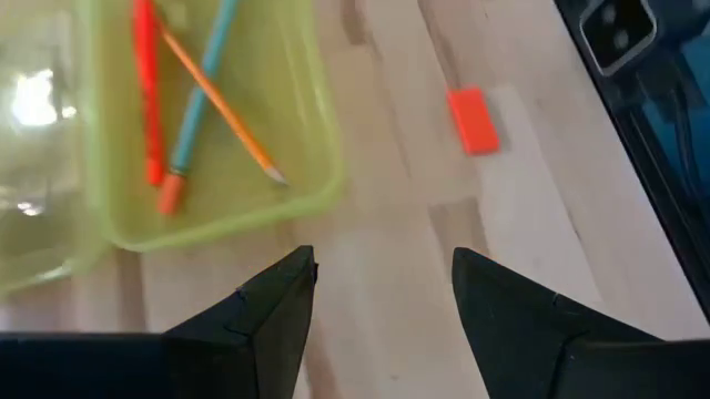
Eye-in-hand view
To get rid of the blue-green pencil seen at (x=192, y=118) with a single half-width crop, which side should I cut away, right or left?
left
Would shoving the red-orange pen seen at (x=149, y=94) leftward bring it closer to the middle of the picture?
no
